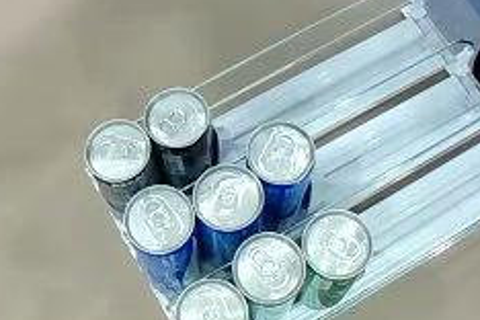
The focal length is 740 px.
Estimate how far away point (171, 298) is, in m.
0.64
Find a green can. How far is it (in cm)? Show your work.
Pixel: (339, 245)
Edge pixels: (305, 258), (367, 260)
Span in the image = √((367 − 305)² + (260 − 258)²) = 62 px
Physical span ≈ 4.4 cm
Distance = focal length × physical span / span in the image = 740 × 4.4 / 62 = 52.5 cm
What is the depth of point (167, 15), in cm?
74.0
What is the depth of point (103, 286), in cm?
65.3
